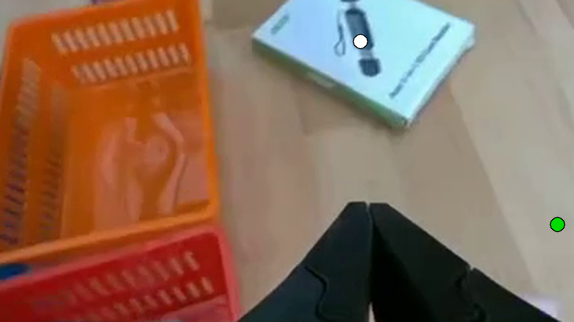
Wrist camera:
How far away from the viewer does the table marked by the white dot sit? 12.2 inches
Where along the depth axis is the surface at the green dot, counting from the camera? 9.9 inches
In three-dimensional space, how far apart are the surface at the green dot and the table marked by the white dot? 6.0 inches
